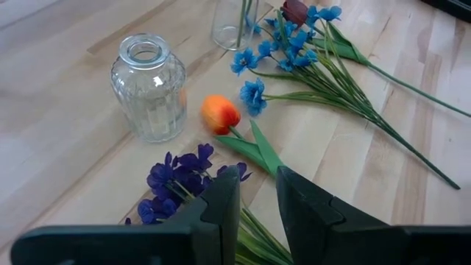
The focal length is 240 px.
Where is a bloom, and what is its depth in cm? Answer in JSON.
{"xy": [252, 89], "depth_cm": 27.0}
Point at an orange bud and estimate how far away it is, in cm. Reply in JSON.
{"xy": [219, 111], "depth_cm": 24.3}
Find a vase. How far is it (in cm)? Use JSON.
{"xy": [234, 21], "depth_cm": 36.4}
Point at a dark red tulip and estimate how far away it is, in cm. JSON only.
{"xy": [291, 13], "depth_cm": 35.8}
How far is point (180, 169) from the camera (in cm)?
20.5
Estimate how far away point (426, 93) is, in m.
0.355
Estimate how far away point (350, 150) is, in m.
0.282
